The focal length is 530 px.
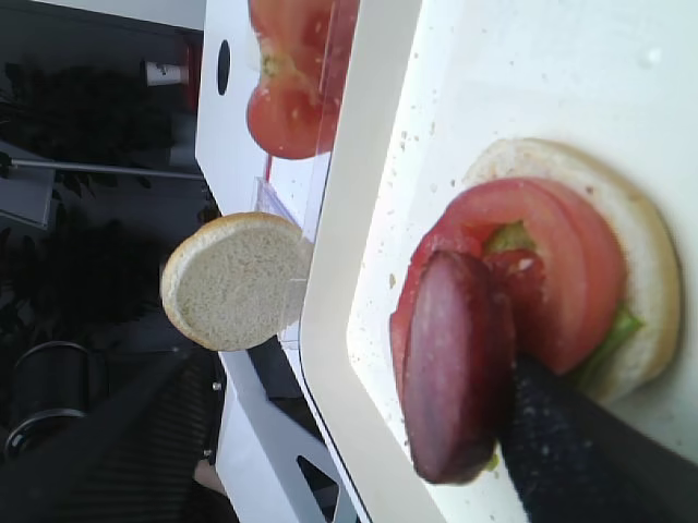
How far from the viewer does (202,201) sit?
3.551m

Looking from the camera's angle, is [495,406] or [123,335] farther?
[123,335]

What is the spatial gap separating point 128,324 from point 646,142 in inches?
148.51

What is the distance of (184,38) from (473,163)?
5.428 ft

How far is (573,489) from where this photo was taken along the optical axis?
86 millimetres

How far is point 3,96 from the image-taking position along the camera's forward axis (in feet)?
8.797

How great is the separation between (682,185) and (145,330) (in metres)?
3.788

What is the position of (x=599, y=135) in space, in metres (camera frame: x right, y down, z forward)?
(0.066, -0.029, 0.143)

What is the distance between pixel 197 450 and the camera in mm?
116

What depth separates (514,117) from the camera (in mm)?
173

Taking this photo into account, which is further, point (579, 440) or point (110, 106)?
point (110, 106)

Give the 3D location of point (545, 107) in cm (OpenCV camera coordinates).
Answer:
(5.8, -4.1, 16.1)

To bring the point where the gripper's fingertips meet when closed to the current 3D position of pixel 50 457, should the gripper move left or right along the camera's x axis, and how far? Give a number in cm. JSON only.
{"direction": "left", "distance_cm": 4.3}

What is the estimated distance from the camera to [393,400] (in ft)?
0.798

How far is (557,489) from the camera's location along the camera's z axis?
9.1 cm

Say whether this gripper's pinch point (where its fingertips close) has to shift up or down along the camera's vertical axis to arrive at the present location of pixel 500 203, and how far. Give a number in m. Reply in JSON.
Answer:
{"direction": "up", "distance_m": 0.044}

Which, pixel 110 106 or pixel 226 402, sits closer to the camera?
pixel 226 402

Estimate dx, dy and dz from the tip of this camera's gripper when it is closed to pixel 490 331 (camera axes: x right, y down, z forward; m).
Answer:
(0.028, -0.015, -0.011)

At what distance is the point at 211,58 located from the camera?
2.137 ft

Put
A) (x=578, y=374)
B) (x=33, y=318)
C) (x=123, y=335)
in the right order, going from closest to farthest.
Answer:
1. (x=578, y=374)
2. (x=33, y=318)
3. (x=123, y=335)

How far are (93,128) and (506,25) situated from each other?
120.69 inches

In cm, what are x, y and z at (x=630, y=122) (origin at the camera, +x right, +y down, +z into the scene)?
(7.0, -3.1, 13.5)

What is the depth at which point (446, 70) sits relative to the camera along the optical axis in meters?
0.208

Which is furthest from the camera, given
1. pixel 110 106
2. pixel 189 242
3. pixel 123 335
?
pixel 123 335

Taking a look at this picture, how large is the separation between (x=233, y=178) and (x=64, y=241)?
3.208m

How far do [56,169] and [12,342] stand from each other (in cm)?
227.7

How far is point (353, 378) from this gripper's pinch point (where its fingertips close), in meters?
0.159
